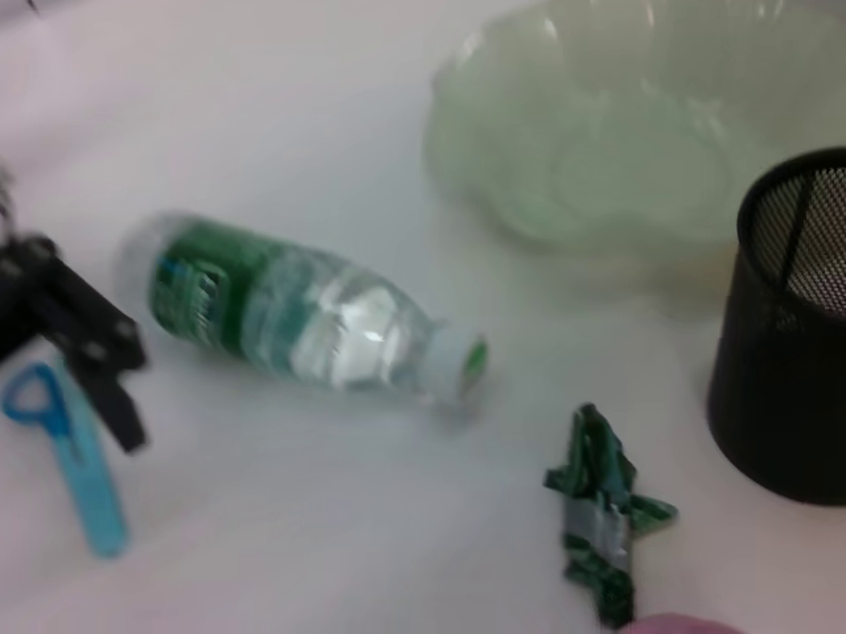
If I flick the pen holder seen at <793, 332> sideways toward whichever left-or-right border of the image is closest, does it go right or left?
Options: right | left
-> right
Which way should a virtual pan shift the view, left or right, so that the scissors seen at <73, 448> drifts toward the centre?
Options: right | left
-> left
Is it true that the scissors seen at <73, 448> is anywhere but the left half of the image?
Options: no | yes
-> no
